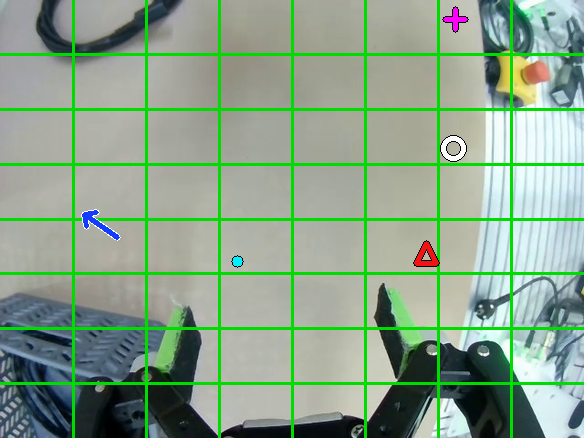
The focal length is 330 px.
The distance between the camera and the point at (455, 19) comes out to 305 millimeters.
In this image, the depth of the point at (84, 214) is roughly 270 millimeters.
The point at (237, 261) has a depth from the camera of 294 millimeters.
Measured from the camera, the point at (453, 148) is 315 millimeters away.
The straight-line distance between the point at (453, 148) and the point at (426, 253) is 115 millimeters.
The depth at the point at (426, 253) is 320 millimeters.
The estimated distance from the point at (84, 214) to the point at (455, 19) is 455 millimeters.
